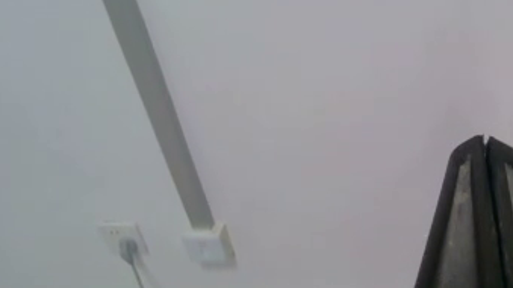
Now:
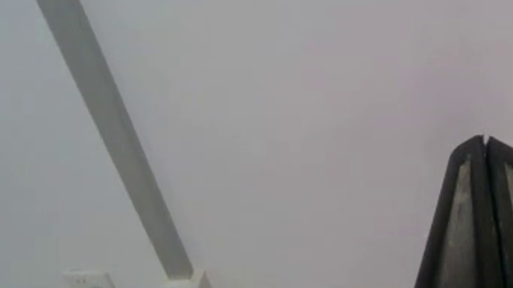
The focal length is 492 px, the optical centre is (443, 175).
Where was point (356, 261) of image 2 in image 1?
[362, 214]
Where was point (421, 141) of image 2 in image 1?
[421, 100]
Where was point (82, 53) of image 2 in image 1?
[126, 19]
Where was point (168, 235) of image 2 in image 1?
[194, 188]
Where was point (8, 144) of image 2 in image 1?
[56, 103]
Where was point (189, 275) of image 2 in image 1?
[211, 226]
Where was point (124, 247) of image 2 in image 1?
[154, 200]
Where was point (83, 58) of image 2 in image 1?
[127, 23]
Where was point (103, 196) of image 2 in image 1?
[138, 151]
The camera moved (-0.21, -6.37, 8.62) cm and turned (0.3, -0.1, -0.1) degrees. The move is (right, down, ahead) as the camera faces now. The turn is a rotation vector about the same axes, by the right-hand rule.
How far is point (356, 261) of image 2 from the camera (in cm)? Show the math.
Same point in image 1: (362, 214)
Lens distortion: small
Corrected for the turn = (362, 214) rotated by (-0.3, 0.1, 0.1) degrees = (363, 216)
Shift in y = 216 - 261 = -45 px
Pixels from centre = 216 - 175 = 41 px
Depth = (focal length · move down - pixels from centre · move ahead) / shift = (492 · (-6.37) - 41 · 8.62) / (-45) = (-3134.04 - 353.42) / (-45) = -3487.46 / (-45) = 77.5 cm
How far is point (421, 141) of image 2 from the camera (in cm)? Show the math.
Same point in image 1: (421, 100)
Lens distortion: small
Corrected for the turn = (421, 100) rotated by (-0.3, 0.1, 0.1) degrees = (422, 103)
Shift in y = 103 - 141 = -38 px
Pixels from centre = 103 - 175 = -72 px
Depth = (focal length · move down - pixels from centre · move ahead) / shift = (492 · (-6.37) - (-72) · 8.62) / (-38) = (-3134.04 - (-620.64)) / (-38) = -2513.4 / (-38) = 66.1 cm
